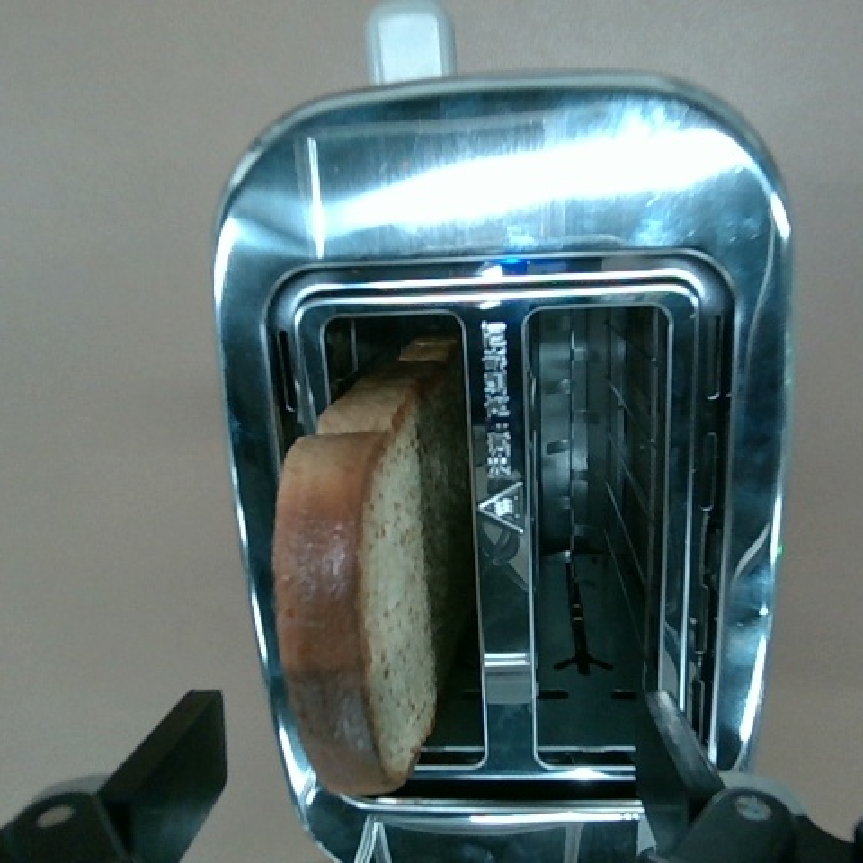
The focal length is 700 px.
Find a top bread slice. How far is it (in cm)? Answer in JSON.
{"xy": [373, 507], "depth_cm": 16.1}
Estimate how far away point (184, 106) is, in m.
0.338
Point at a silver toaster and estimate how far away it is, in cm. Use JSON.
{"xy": [585, 225], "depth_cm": 16.7}
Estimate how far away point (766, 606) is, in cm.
19.5
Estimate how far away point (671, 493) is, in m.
0.188
